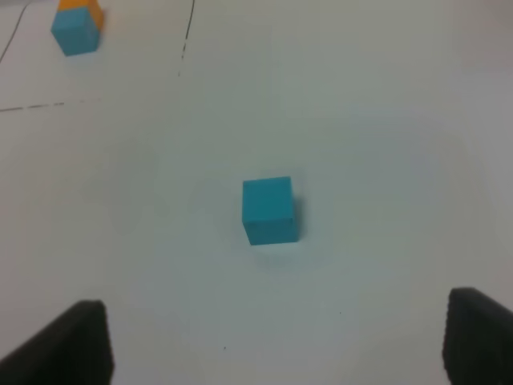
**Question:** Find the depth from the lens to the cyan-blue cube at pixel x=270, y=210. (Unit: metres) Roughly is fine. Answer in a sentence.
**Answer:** In camera coordinates, the cyan-blue cube at pixel x=270, y=210 has a depth of 0.39 m.

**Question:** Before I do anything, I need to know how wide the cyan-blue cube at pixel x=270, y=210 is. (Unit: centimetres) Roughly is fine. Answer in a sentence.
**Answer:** The real-world width of the cyan-blue cube at pixel x=270, y=210 is close to 4 cm.

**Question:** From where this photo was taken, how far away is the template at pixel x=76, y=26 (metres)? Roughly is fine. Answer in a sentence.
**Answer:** The z-distance from the camera to the template at pixel x=76, y=26 is 0.59 m.

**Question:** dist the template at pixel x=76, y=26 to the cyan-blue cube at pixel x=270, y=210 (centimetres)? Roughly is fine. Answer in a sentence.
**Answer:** The vector from the template at pixel x=76, y=26 to the cyan-blue cube at pixel x=270, y=210 has a length of 37 cm.

